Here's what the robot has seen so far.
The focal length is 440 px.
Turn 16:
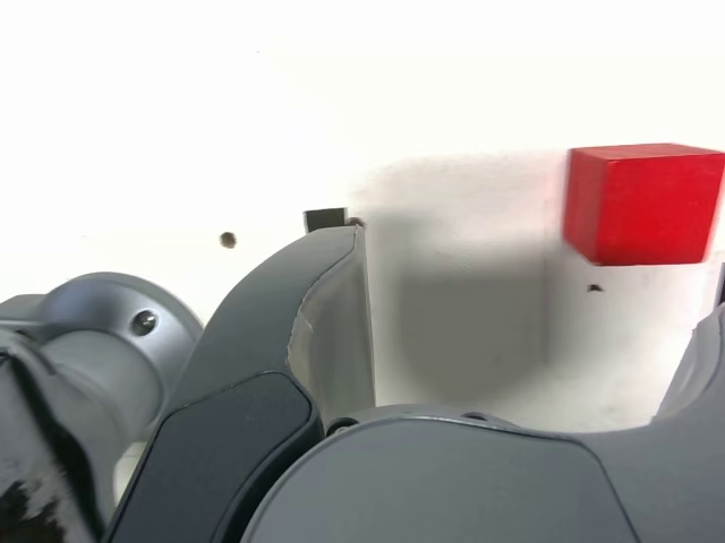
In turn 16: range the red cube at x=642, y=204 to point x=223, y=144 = 173 mm
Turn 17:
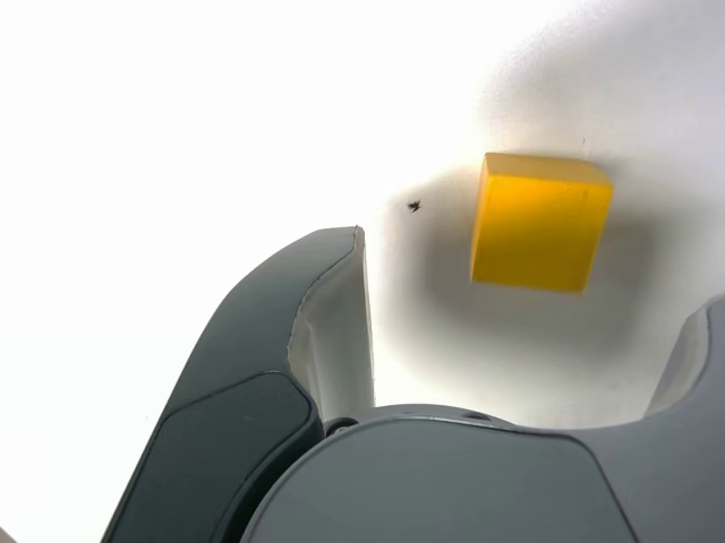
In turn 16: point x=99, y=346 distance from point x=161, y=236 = 60 mm
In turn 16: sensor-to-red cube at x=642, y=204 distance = 156 mm
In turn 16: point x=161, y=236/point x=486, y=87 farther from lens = point x=161, y=236
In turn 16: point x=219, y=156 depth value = 204 mm
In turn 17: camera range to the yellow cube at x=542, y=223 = 147 mm
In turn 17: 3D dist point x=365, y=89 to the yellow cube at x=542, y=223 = 89 mm
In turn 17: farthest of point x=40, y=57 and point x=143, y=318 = point x=143, y=318
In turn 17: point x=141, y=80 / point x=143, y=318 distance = 135 mm
